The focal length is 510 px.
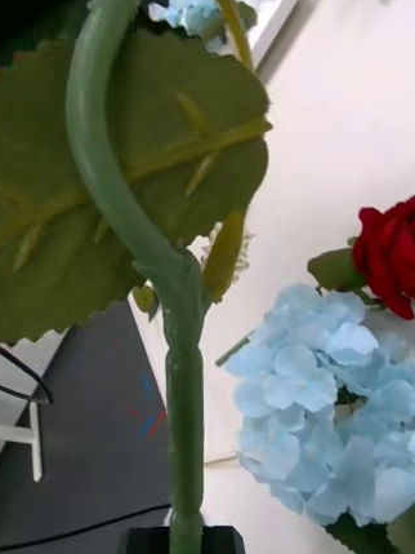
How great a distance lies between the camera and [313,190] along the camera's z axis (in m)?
0.543

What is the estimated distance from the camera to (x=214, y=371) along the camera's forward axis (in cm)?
58.8

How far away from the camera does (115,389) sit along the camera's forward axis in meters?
2.361

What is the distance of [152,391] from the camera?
2102 millimetres

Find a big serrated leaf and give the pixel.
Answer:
[23, 222]

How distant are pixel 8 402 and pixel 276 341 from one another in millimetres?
3049

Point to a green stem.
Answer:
(134, 209)

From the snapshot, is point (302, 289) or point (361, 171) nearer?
point (302, 289)

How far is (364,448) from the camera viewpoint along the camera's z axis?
0.331 m

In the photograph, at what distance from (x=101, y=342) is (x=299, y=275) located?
2224 mm

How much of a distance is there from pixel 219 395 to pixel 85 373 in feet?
7.367

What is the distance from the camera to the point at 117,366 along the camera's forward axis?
2.406 meters

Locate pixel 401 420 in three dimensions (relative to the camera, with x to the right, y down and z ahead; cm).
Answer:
(13.7, 10.2, 36.6)

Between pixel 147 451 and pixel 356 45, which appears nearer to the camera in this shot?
pixel 356 45

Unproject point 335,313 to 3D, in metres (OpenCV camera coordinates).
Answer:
(0.096, 0.027, 0.387)

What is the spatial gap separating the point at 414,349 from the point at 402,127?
20.6cm

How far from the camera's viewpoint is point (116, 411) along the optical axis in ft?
7.518

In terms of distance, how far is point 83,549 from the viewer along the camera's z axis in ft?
7.037

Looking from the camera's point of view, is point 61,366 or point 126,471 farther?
point 61,366
